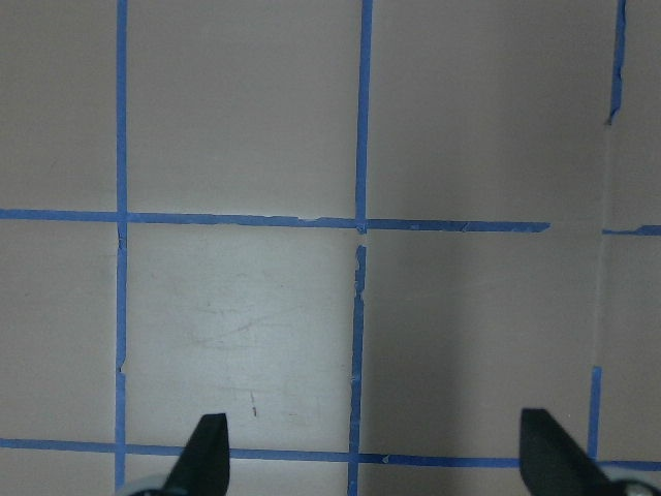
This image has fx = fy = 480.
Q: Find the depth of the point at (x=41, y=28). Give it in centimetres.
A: 46.4 cm
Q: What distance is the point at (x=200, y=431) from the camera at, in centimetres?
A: 13.2 cm
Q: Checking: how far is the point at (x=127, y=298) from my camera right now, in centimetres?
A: 47.8 cm
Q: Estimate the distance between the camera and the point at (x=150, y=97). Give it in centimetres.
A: 46.6 cm
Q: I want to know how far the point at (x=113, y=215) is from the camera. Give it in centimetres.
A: 47.4 cm
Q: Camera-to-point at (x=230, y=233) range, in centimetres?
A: 47.2 cm
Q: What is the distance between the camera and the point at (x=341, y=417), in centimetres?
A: 48.1 cm
